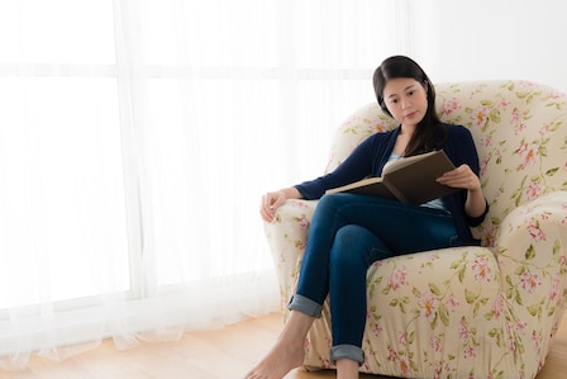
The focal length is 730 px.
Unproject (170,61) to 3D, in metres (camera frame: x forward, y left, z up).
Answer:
(3.04, 0.47, 0.53)

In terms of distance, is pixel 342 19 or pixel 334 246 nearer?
pixel 334 246

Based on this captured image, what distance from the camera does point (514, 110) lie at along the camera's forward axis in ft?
8.24

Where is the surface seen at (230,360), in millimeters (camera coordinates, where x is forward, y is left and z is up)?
(2583, 187, -607)

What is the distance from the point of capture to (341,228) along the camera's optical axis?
84.5 inches

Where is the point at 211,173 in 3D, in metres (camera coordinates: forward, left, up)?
(3.12, 0.30, 0.07)

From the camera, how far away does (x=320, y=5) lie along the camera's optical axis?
3449 millimetres

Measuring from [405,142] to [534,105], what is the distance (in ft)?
1.50

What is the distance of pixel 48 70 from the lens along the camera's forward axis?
2767mm

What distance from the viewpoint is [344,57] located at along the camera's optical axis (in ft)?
11.7

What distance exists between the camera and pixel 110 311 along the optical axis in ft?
9.36

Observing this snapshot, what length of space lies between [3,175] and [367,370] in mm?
1473

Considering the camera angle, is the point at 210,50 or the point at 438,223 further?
the point at 210,50

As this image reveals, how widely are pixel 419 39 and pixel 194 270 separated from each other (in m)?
1.74

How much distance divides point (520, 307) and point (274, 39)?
1774mm

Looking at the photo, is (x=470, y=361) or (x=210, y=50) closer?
(x=470, y=361)

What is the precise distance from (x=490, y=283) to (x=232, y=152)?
1.47m

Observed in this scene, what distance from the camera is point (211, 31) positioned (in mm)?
3110

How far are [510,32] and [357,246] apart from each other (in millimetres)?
1742

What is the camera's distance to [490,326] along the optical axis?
6.66 ft

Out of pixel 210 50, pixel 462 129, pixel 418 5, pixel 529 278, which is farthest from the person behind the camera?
pixel 418 5

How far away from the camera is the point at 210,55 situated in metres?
3.12

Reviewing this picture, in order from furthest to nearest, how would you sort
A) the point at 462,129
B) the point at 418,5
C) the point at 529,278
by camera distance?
the point at 418,5
the point at 462,129
the point at 529,278
